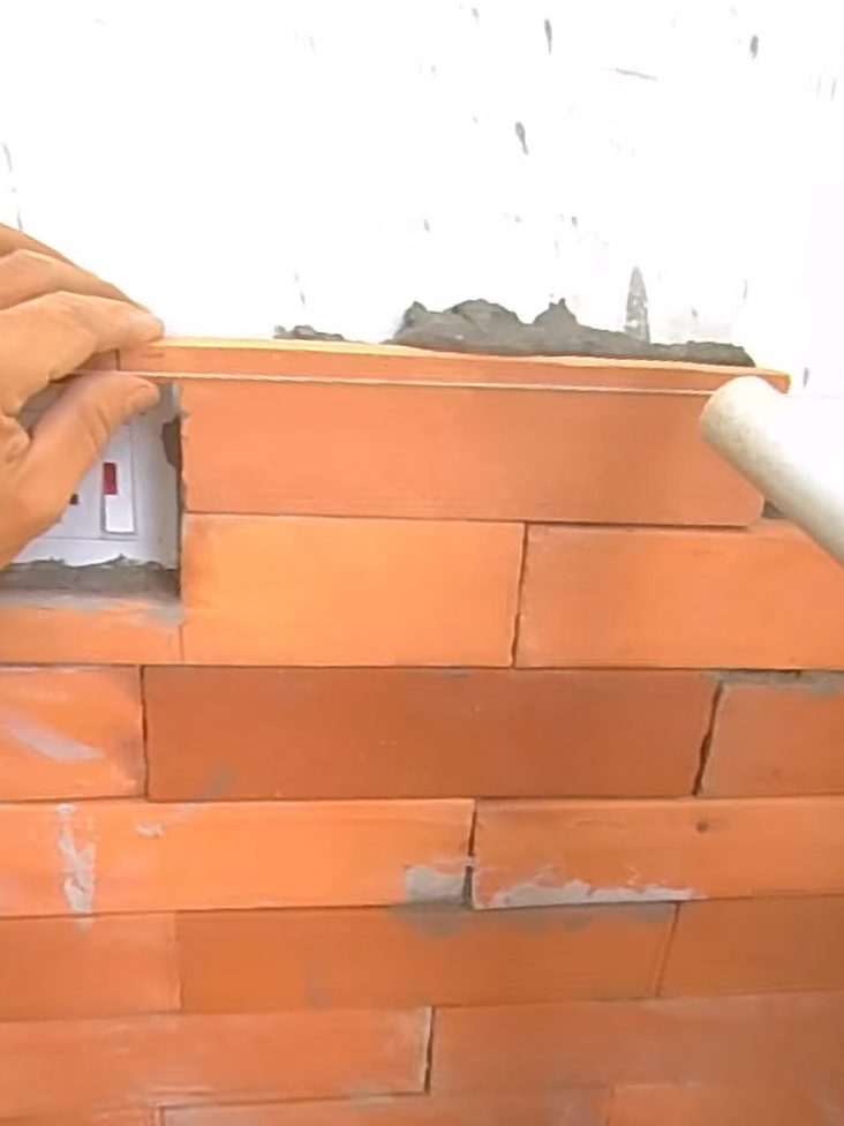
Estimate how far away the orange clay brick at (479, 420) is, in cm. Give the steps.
Edge pixels: (122, 359), (732, 377)
Physical span ≈ 21.5 cm
Apparent span = sqrt((732 - 122)^2 + (377 - 359)^2) = 610 px
Focal length ≈ 870 px
Depth = focal length * physical span / apparent span = 870 * 21.5 / 610 = 30.7 cm
